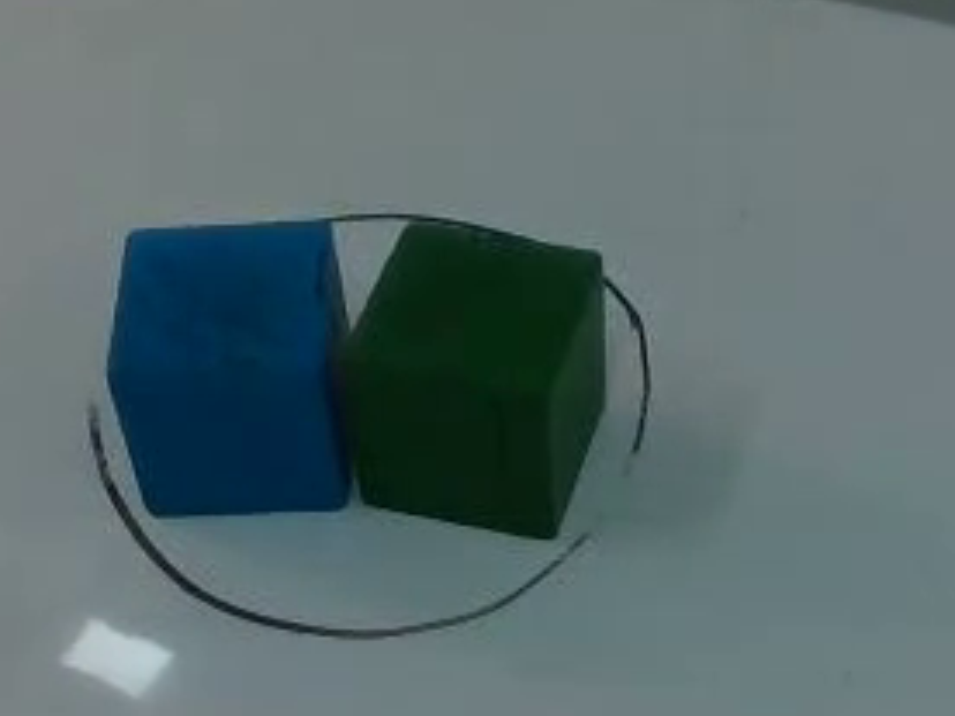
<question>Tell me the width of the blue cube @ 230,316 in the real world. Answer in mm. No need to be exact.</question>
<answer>50</answer>
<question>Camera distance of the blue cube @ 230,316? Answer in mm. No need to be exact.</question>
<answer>476</answer>
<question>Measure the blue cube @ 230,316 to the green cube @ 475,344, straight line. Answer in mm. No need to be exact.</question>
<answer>57</answer>
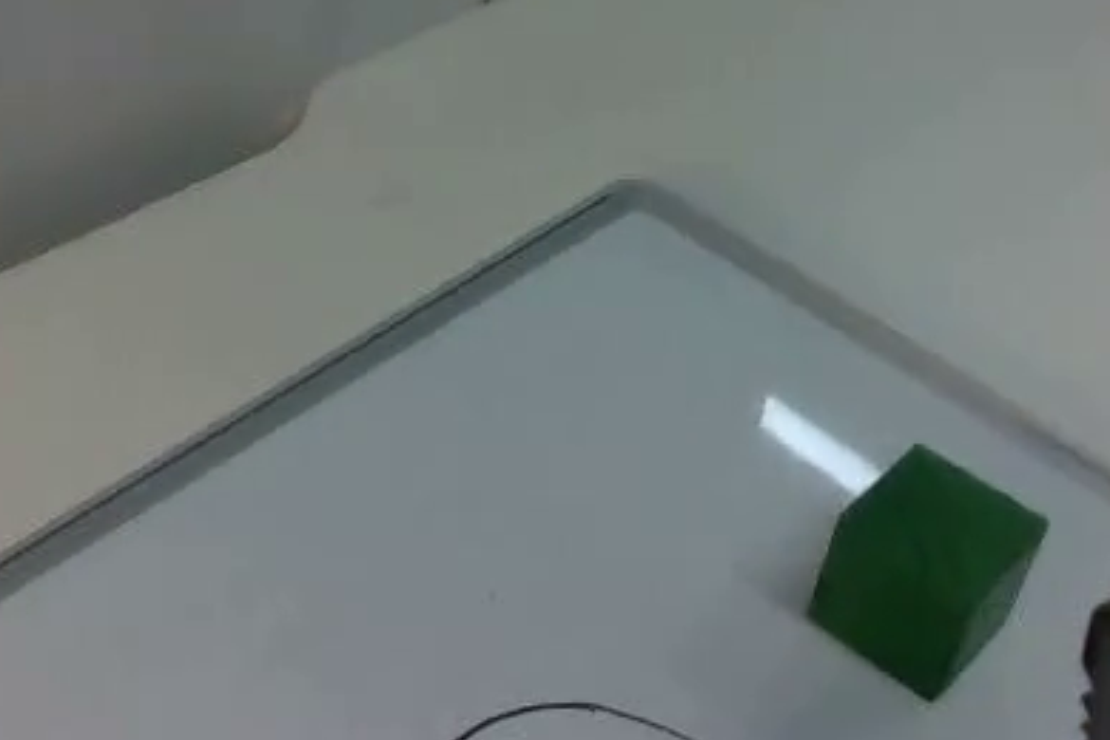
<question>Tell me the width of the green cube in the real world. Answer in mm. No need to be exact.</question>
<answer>65</answer>
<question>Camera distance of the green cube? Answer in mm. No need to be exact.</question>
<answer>539</answer>
